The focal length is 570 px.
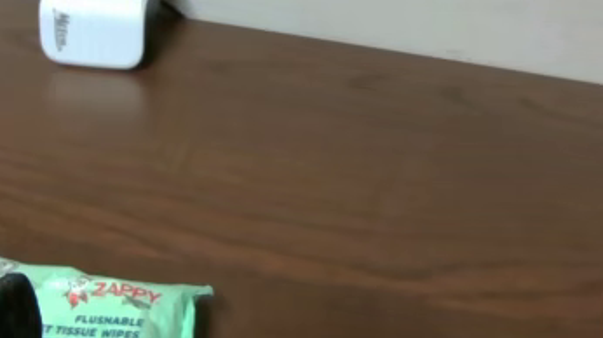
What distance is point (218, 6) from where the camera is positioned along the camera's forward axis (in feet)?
1.959

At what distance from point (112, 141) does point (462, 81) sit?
340 millimetres

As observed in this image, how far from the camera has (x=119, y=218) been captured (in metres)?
0.347

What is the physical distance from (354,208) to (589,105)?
311 millimetres

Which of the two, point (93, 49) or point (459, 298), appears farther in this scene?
point (93, 49)

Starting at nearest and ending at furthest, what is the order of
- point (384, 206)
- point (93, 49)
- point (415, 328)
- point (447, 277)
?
point (415, 328) < point (447, 277) < point (384, 206) < point (93, 49)

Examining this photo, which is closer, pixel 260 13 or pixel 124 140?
pixel 124 140

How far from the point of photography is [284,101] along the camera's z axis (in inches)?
19.05

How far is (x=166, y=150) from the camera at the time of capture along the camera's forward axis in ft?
1.343

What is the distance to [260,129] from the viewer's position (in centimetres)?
44.4

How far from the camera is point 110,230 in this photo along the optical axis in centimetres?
33.8

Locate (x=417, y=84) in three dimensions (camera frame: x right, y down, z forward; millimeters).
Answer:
(112, -82, 540)

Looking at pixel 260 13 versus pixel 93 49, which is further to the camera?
pixel 260 13

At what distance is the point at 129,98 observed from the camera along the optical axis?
0.463 m

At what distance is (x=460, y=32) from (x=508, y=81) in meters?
0.070

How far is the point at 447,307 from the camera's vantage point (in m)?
0.317

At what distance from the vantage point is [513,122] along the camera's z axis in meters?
0.500

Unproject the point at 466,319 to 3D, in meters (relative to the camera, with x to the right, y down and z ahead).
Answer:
(0.089, 0.081, 0.311)

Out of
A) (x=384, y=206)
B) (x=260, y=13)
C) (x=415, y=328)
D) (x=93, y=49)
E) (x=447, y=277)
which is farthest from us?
(x=260, y=13)

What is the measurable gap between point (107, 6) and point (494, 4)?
37.3cm

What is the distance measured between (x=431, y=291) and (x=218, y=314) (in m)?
0.119

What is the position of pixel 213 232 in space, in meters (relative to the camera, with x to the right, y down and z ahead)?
(-0.053, 0.038, 0.347)

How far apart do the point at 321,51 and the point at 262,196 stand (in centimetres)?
24.4
